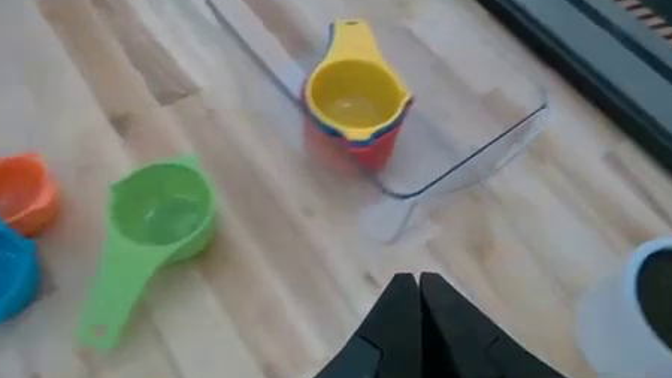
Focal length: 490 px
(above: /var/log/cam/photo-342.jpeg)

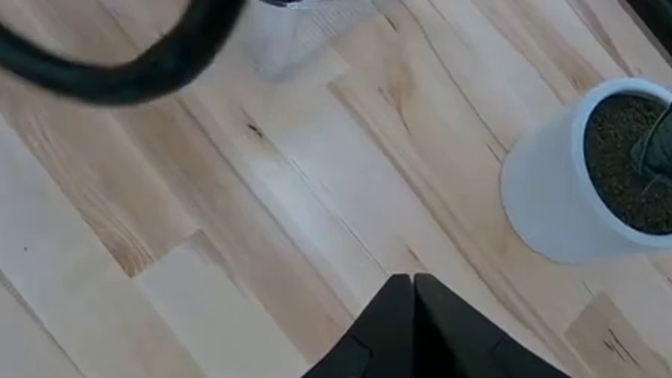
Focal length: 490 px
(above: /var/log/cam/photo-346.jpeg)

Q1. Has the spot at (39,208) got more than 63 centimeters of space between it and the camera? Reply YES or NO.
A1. NO

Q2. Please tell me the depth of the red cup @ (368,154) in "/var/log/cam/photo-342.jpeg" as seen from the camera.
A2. From the lens, the red cup @ (368,154) in "/var/log/cam/photo-342.jpeg" is about 38 centimeters away.

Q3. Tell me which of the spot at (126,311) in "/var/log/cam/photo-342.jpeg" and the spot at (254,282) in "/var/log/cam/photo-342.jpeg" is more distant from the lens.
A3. From the camera's viewpoint, the farther of the spot at (126,311) in "/var/log/cam/photo-342.jpeg" and the spot at (254,282) in "/var/log/cam/photo-342.jpeg" is the spot at (254,282) in "/var/log/cam/photo-342.jpeg".

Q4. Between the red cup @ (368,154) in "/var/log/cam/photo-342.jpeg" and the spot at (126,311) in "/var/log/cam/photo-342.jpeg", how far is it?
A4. The spot at (126,311) in "/var/log/cam/photo-342.jpeg" and the red cup @ (368,154) in "/var/log/cam/photo-342.jpeg" are 20 centimeters apart.

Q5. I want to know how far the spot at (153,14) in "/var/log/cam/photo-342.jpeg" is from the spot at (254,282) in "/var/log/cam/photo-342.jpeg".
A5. The estimated distance from the spot at (254,282) in "/var/log/cam/photo-342.jpeg" to the spot at (153,14) in "/var/log/cam/photo-342.jpeg" is 31 centimeters.

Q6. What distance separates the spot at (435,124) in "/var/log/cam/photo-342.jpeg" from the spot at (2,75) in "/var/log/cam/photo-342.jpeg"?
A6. Between the spot at (435,124) in "/var/log/cam/photo-342.jpeg" and the spot at (2,75) in "/var/log/cam/photo-342.jpeg", the distance is 39 centimeters.

